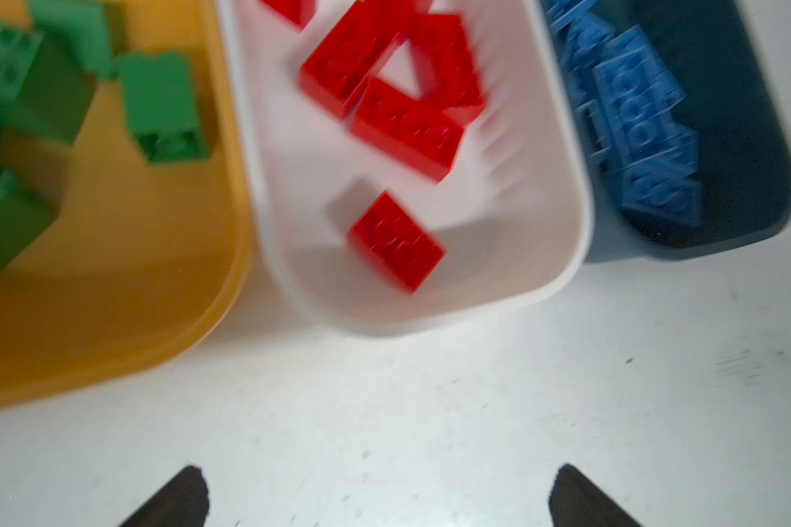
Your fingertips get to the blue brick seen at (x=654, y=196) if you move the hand 197 mm right, 22 mm up and 184 mm forward.
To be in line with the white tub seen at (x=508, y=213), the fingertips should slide 88 mm right.
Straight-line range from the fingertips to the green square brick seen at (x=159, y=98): 184 mm.
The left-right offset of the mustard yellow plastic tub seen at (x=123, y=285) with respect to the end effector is 127 mm left.
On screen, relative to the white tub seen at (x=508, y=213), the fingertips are lower.
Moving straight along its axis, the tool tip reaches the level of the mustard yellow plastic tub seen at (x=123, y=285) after 103 mm.
